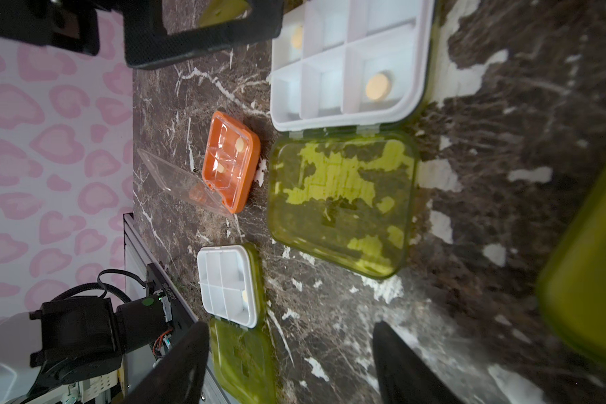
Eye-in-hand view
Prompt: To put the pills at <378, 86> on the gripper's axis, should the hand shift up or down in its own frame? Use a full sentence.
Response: To aim directly at the pills at <378, 86>, the end effector must shift, in its own frame, up.

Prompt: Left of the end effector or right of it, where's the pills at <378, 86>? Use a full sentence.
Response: Measured against the claw, the pills at <378, 86> lies right.

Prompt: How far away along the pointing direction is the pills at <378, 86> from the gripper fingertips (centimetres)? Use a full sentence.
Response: The axial distance from the jaws to the pills at <378, 86> is 6.1 centimetres.

